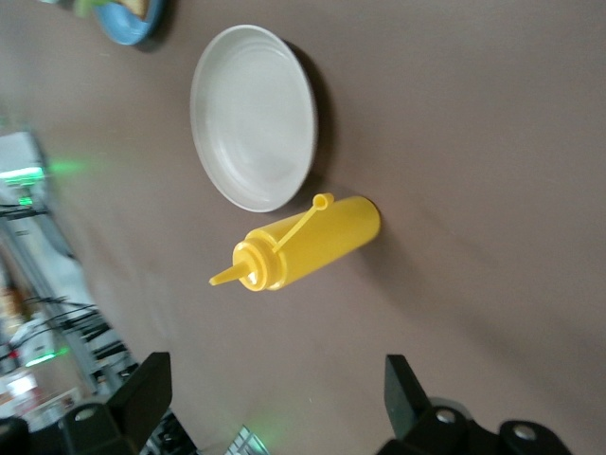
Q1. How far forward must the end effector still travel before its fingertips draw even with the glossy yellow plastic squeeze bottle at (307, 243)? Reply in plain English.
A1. Only counting the approach direction, the glossy yellow plastic squeeze bottle at (307, 243) is forward of the fingertip plane by 0.111 m.

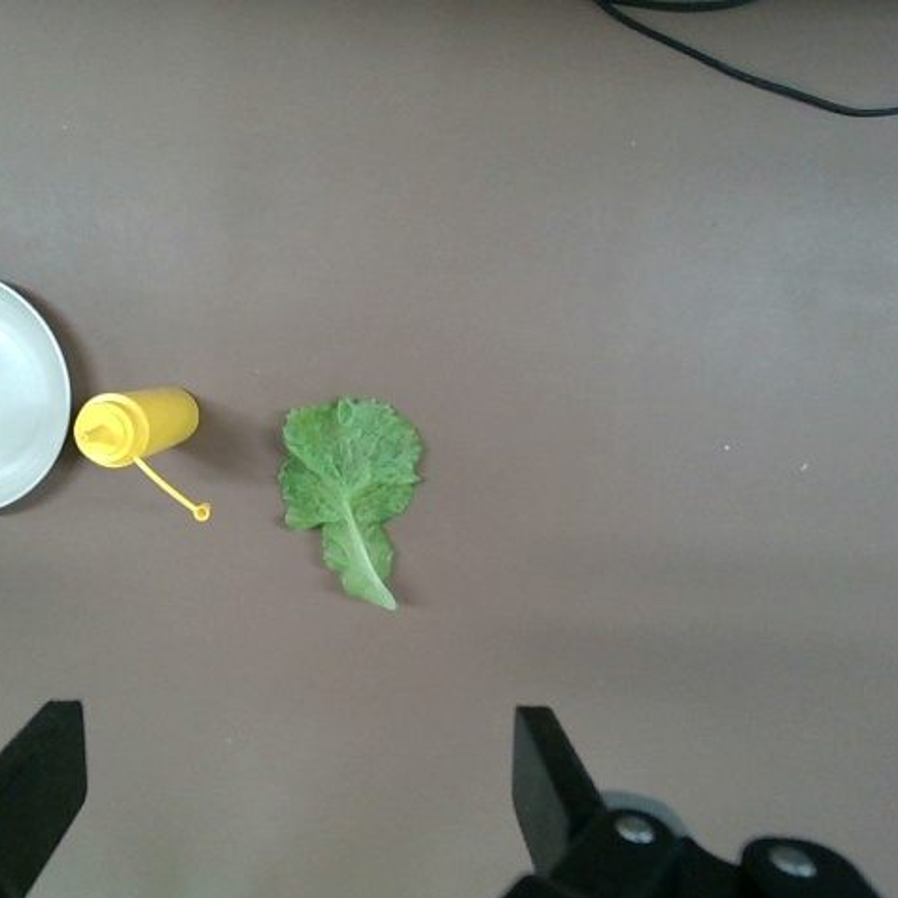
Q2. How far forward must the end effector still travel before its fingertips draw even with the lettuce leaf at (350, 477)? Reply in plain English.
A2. Only counting the approach direction, the lettuce leaf at (350, 477) is forward of the fingertip plane by 0.426 m.

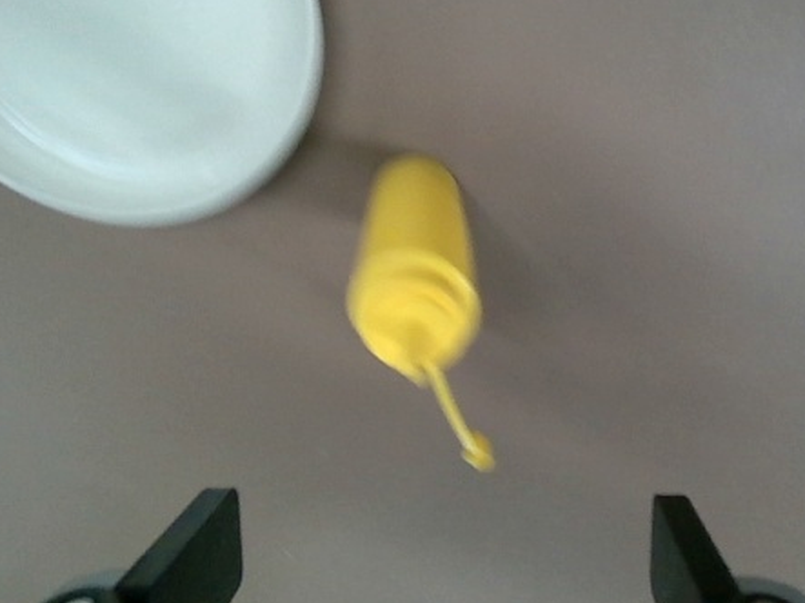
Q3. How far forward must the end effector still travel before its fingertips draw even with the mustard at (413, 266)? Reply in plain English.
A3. Only counting the approach direction, the mustard at (413, 266) is forward of the fingertip plane by 0.131 m.

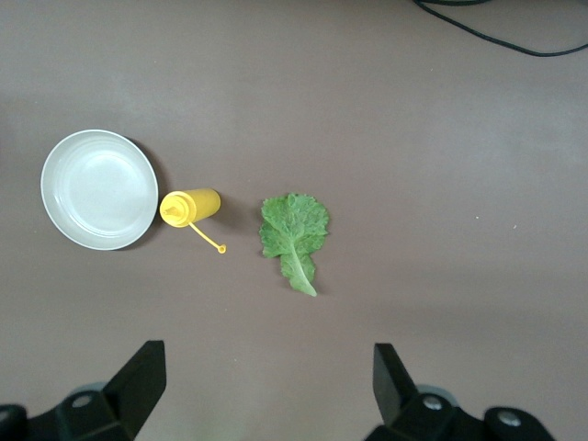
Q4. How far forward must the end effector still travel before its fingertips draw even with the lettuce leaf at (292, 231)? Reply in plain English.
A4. Only counting the approach direction, the lettuce leaf at (292, 231) is forward of the fingertip plane by 0.426 m.

